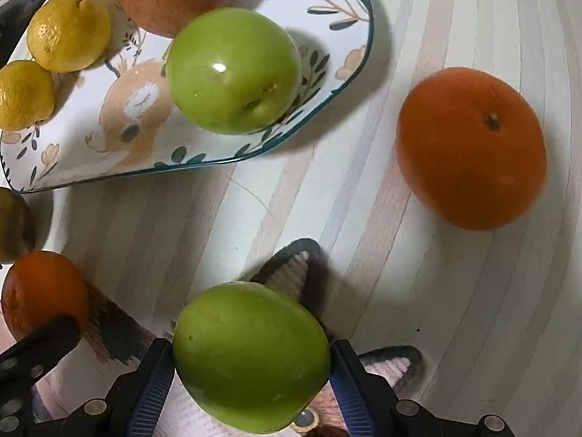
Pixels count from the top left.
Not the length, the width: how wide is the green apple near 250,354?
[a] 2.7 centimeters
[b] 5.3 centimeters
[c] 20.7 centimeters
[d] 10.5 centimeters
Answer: [b]
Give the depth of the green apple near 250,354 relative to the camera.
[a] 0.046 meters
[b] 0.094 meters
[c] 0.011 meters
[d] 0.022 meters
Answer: [b]
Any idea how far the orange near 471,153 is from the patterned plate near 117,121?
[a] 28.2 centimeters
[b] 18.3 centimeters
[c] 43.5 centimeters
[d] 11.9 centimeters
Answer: [b]
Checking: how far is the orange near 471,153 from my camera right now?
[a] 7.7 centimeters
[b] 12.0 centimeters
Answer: [a]
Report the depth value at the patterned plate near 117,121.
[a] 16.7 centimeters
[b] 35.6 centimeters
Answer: [a]
